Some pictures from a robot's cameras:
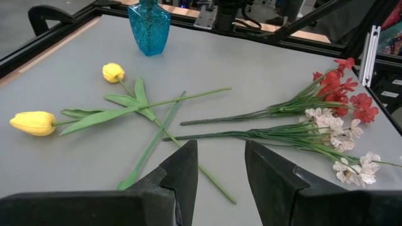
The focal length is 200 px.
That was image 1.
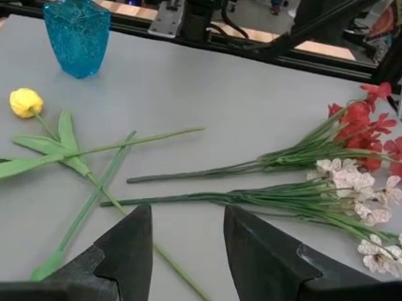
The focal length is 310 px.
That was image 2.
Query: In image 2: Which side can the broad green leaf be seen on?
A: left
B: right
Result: A: left
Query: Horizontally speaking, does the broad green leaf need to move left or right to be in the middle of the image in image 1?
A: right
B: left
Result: A: right
